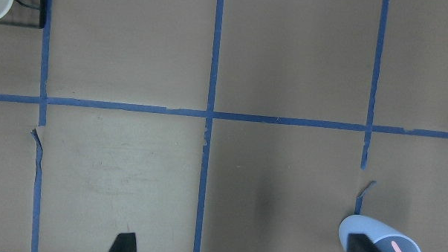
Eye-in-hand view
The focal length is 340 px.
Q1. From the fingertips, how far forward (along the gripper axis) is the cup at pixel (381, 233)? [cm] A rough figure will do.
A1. 26 cm

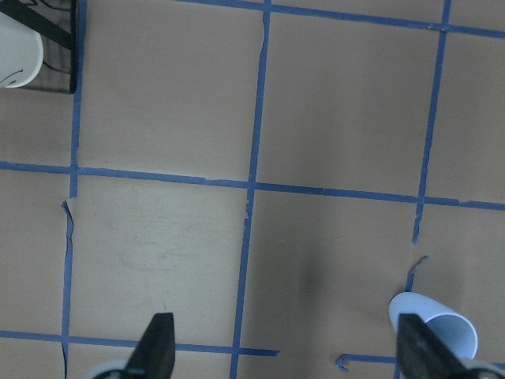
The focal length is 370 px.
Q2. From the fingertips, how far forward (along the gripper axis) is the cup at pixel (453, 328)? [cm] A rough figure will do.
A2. 29 cm

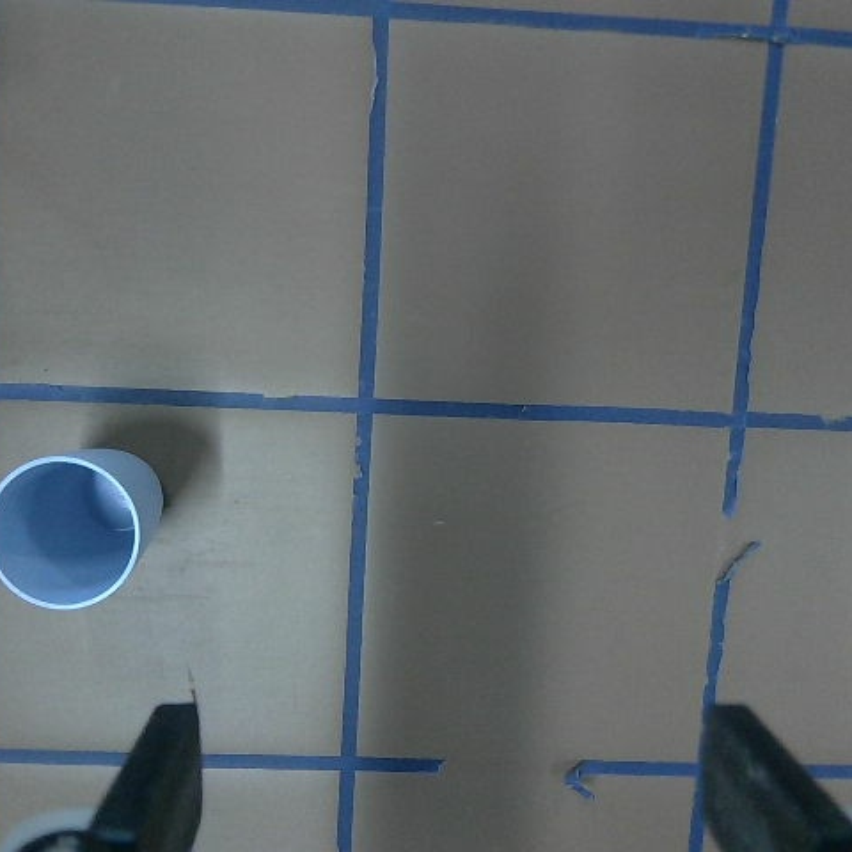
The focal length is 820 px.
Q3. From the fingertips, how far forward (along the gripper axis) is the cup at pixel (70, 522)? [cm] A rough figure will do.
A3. 34 cm

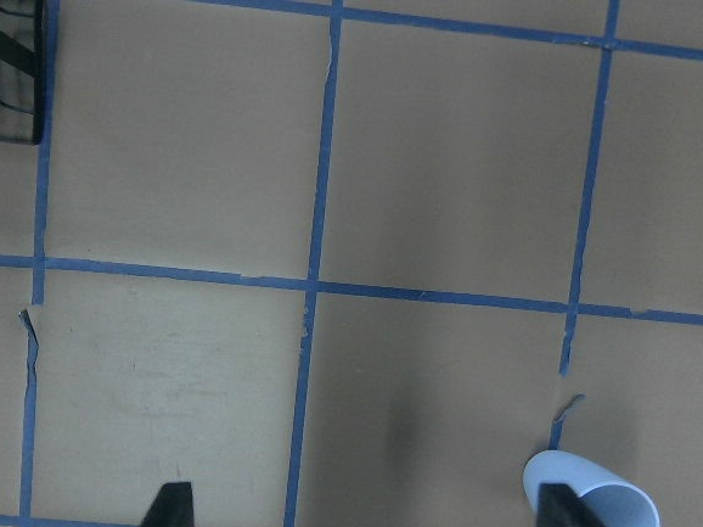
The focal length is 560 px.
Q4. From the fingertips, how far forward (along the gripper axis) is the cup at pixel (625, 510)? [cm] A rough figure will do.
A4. 29 cm

